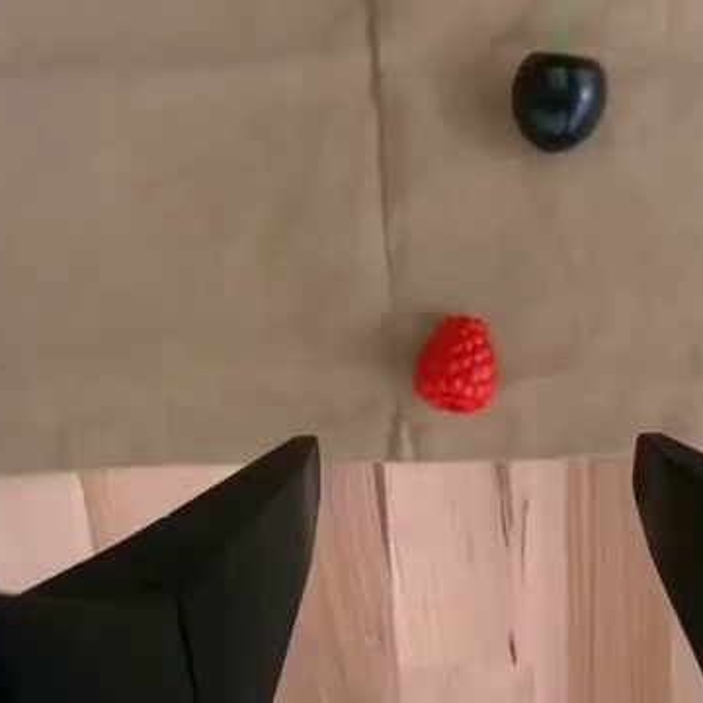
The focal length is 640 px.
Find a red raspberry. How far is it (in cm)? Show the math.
Location: (455, 366)
Edge pixels: (455, 315), (455, 413)
Apparent size = 413 − 315 = 98 px
Actual size ≈ 2.8 cm
Distance = focal length × actual size ÷ apparent size = 640 × 2.8 ÷ 98 = 18.3 cm
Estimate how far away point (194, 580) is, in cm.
6.1
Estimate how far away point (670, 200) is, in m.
0.182
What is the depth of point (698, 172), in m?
0.180
